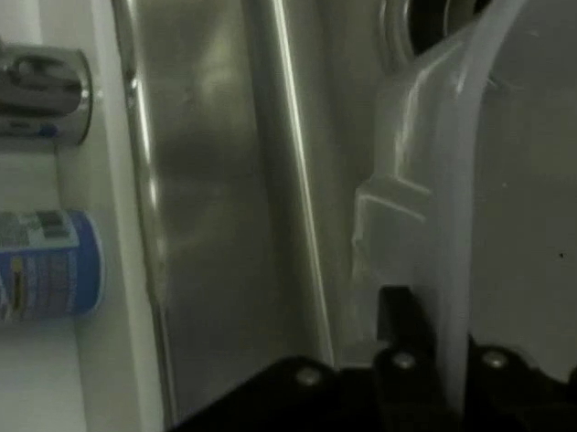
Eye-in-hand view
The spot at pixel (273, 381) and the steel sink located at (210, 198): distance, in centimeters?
33.0 centimeters
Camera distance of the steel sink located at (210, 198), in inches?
17.4 inches
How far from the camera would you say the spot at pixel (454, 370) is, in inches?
5.1 inches
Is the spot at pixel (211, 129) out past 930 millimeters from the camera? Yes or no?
no
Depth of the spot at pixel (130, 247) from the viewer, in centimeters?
40.2 centimeters
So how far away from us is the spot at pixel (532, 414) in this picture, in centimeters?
10.1 centimeters
